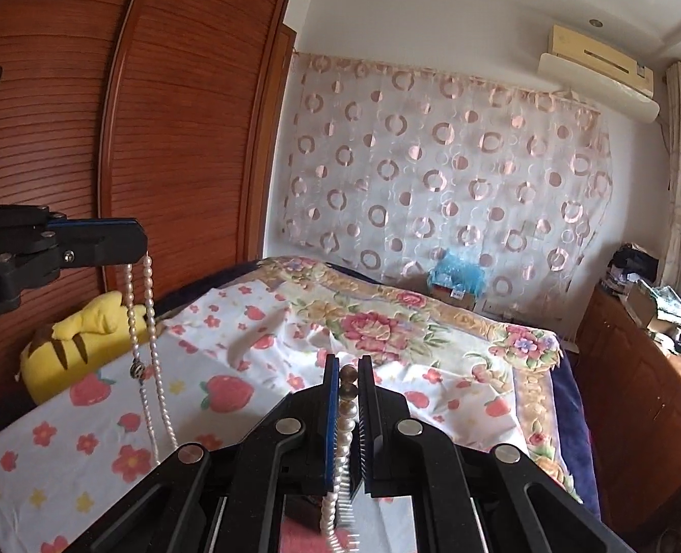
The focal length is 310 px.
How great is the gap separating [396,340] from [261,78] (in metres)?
1.239

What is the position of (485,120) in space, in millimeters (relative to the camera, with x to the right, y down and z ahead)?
(912, -1002, 1665)

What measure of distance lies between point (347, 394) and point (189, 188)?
1150mm

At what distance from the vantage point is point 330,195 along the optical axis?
7.272ft

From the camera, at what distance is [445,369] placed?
39.44 inches

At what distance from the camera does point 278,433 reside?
7.3 cm

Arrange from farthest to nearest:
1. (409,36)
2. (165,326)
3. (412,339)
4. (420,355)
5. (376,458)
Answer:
(409,36), (412,339), (420,355), (165,326), (376,458)

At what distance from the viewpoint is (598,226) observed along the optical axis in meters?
1.511

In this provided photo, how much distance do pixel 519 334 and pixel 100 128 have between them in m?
1.736

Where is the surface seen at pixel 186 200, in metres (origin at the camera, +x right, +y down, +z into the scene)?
(-0.575, -0.288, 1.051)

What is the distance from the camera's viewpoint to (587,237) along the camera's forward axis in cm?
155.8

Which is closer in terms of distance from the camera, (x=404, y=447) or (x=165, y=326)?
(x=404, y=447)

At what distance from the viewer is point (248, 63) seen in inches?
41.30

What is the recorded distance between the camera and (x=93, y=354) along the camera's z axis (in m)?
0.542

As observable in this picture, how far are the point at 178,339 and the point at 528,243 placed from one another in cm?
199.0

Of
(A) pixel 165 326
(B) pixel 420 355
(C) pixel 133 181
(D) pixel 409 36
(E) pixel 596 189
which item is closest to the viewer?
(A) pixel 165 326

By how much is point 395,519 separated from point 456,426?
0.535 meters

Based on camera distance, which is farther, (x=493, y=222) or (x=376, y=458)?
(x=493, y=222)

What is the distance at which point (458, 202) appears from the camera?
1906 millimetres

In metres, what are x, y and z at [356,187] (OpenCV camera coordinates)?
(0.108, -0.620, 2.130)

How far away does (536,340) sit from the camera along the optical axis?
1.165 meters

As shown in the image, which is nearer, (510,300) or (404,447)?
(404,447)

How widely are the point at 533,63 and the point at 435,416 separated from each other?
7.054 ft
